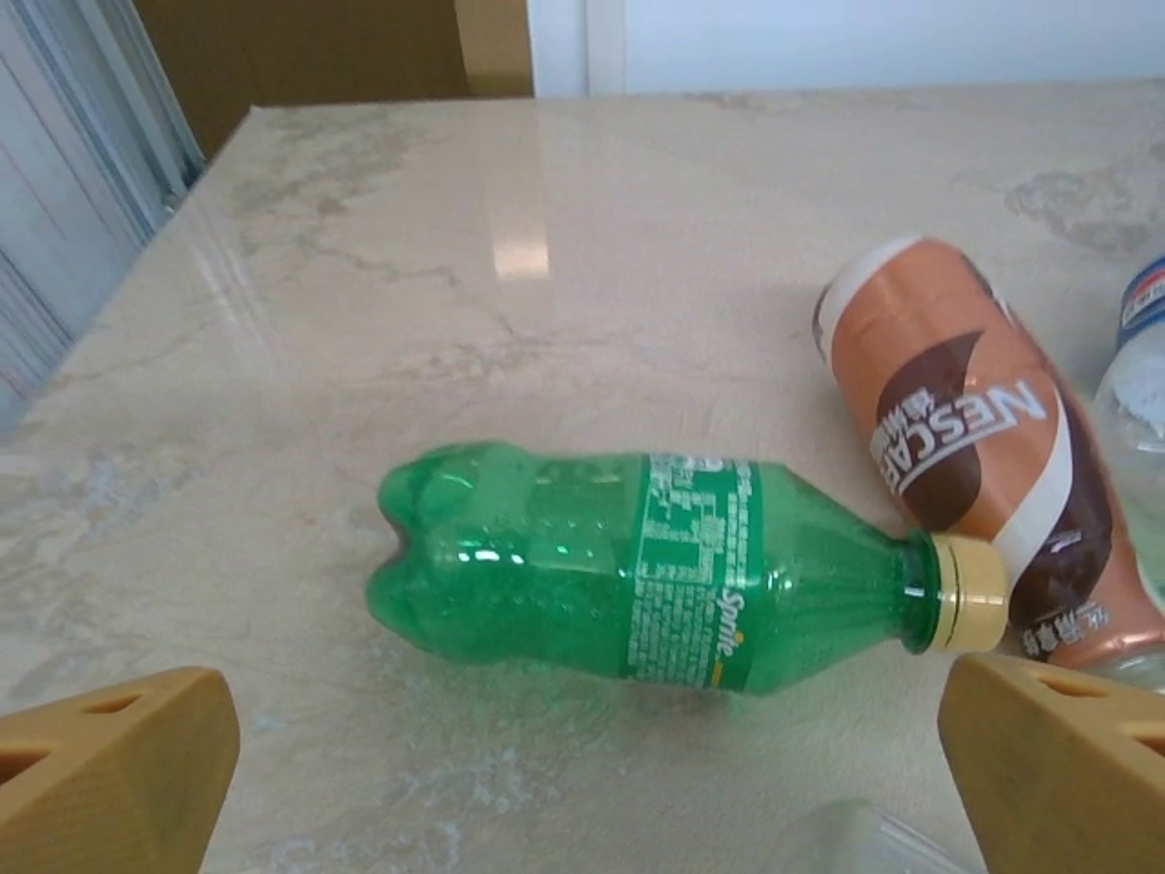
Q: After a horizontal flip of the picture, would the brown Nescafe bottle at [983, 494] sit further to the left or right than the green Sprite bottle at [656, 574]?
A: Left.
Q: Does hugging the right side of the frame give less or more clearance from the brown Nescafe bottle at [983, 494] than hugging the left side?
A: Less.
